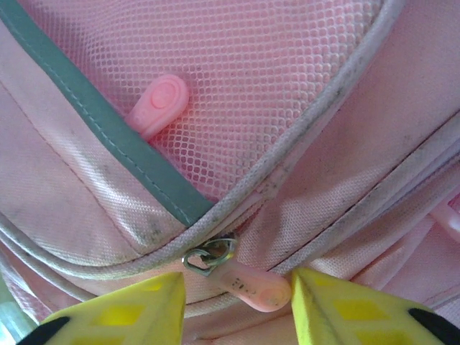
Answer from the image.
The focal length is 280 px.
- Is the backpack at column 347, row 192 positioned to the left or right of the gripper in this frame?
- To center on the backpack at column 347, row 192, the arm must translate right.
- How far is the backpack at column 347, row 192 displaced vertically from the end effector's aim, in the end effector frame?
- In the gripper frame, the vertical correction needed to align with the backpack at column 347, row 192 is 0.032 meters up.
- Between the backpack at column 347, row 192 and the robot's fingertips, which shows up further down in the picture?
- The robot's fingertips are further down in the picture.
